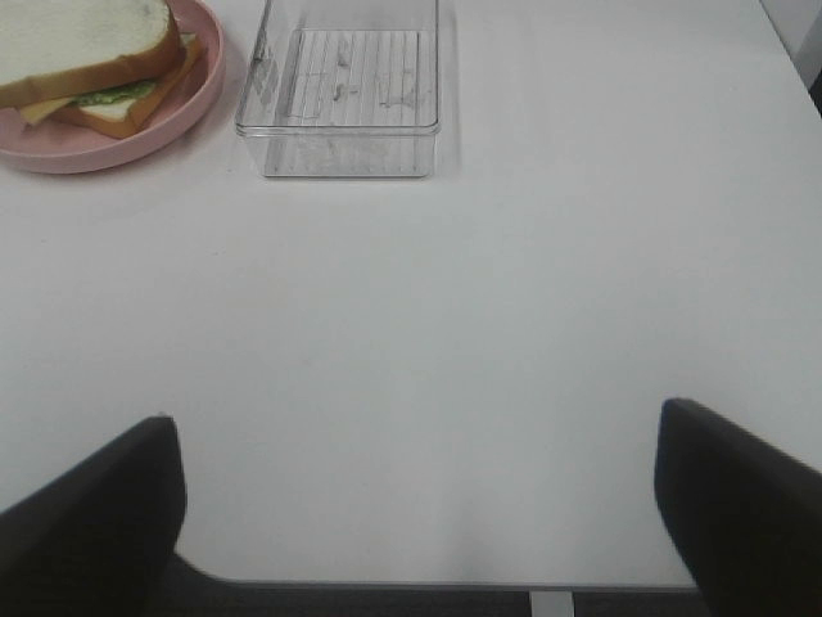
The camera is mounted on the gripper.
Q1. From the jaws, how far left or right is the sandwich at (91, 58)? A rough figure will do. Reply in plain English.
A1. Measured left/right from the fingertips, the sandwich at (91, 58) sits 8 inches to the left.

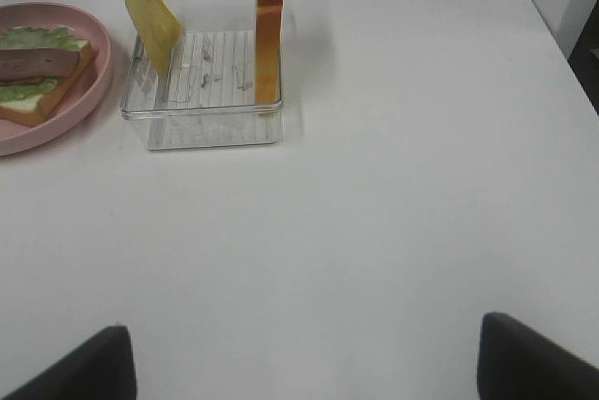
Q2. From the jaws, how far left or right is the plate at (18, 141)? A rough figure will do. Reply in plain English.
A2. Measured left/right from the fingertips, the plate at (18, 141) sits 9 inches to the left.

